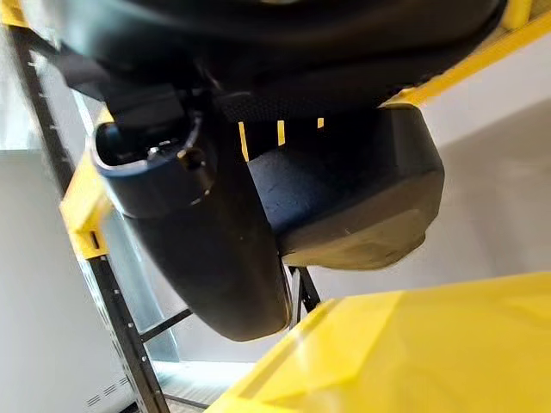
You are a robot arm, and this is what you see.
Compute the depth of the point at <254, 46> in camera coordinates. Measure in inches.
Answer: 1.7
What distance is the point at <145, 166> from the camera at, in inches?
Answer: 2.0
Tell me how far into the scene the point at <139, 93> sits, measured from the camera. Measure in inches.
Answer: 1.9
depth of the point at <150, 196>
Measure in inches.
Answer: 2.1
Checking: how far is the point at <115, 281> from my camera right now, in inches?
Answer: 21.3
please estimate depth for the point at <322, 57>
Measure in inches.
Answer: 1.9
